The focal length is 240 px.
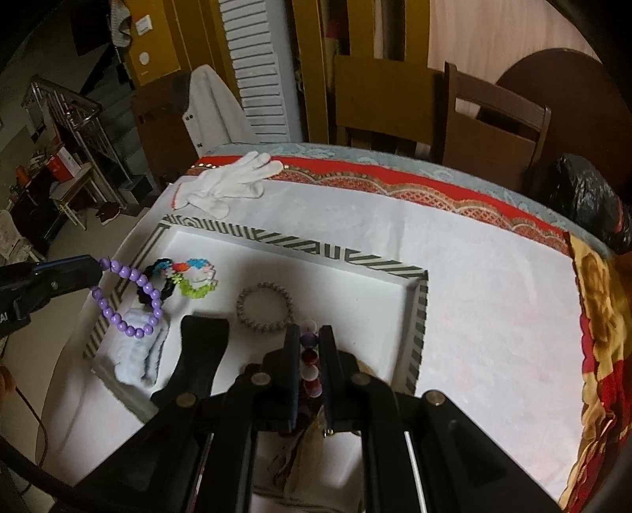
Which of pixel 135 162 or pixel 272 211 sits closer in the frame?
pixel 272 211

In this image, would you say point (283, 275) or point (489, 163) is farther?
point (489, 163)

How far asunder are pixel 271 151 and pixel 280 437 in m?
0.445

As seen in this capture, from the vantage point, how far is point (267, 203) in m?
0.330

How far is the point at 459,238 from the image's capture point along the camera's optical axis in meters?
0.268

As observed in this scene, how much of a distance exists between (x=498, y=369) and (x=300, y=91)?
3.714 feet

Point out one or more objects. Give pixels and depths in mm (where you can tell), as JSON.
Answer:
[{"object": "multicoloured bead bracelet", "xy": [309, 357]}, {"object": "black sock", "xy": [201, 355], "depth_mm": 189}, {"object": "pale scrunchie", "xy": [138, 359], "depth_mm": 184}]

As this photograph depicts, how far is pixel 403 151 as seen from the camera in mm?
779

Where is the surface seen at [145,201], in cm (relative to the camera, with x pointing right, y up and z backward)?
(-138.9, 60.1, -171.8)

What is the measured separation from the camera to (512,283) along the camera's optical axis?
224 millimetres

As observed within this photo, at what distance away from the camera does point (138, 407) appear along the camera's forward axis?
0.168m

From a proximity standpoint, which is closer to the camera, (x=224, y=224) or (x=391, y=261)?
(x=391, y=261)

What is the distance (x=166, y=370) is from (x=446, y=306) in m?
0.304

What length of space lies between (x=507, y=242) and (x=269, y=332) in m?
0.343

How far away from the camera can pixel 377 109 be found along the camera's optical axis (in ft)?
2.080

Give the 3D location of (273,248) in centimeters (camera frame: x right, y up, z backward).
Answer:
(-3.6, 2.3, -26.8)

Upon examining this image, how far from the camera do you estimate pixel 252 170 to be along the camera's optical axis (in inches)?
14.57

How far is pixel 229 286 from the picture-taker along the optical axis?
258 millimetres
